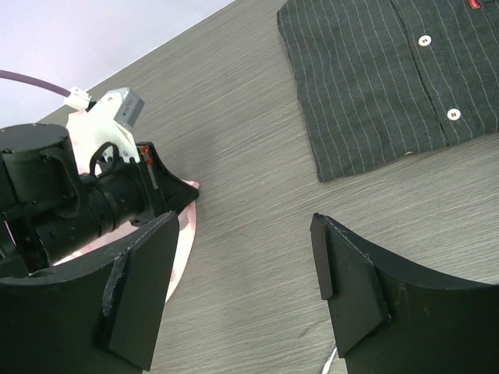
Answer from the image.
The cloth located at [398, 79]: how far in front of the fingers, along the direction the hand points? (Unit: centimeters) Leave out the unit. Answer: 22
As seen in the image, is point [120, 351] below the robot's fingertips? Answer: yes
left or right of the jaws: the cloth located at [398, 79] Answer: right
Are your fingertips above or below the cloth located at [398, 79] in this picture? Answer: below
